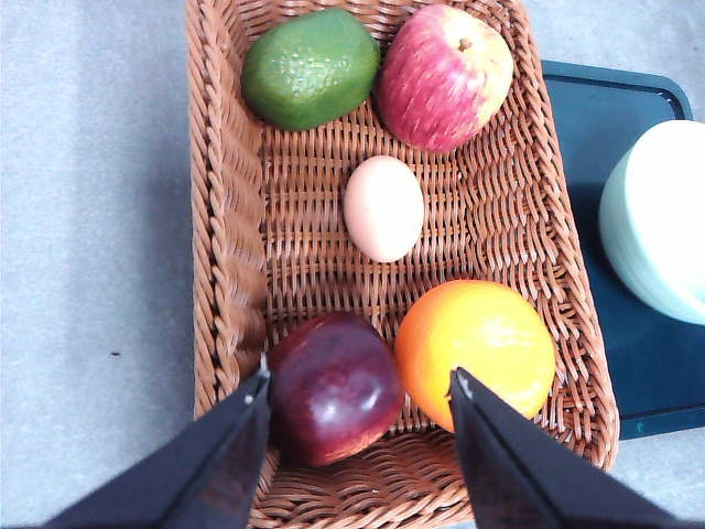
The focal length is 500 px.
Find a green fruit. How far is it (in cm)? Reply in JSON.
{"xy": [312, 66], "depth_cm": 25.0}
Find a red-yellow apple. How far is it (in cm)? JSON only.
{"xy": [448, 65], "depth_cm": 25.6}
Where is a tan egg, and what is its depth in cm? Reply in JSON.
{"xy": [382, 203], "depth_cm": 25.8}
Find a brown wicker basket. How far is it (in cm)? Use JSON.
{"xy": [278, 263], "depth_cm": 27.4}
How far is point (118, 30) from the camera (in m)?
0.29
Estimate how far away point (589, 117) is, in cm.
38.9
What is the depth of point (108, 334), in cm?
24.9
